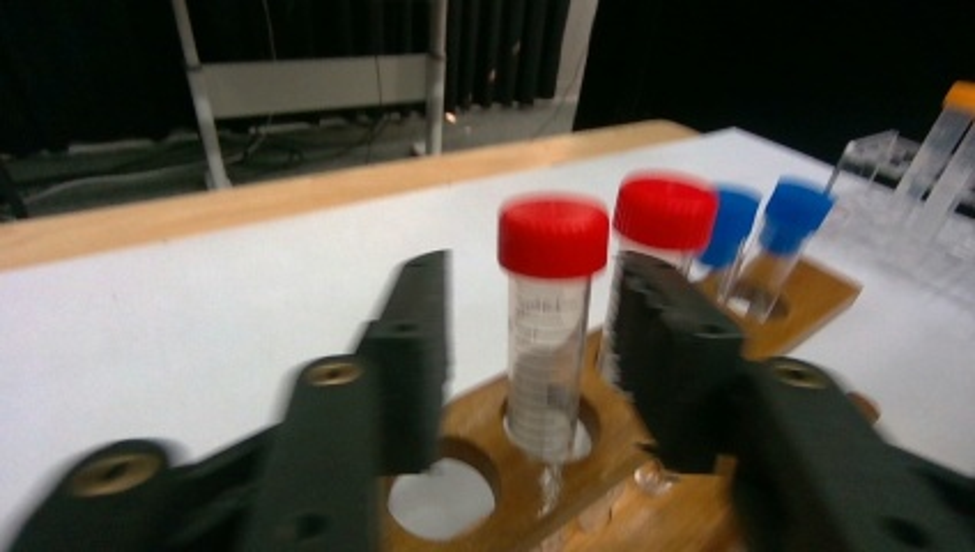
Input: For a 8 millimetres opening, is the cap @ (x=553, y=224) narrow enough? Write 1 for yes and 0 for no.
Output: 0
Input: Please tell me the depth of the cap @ (x=553, y=224) as seen from the camera. Give it in millimetres.
Output: roughly 87 millimetres
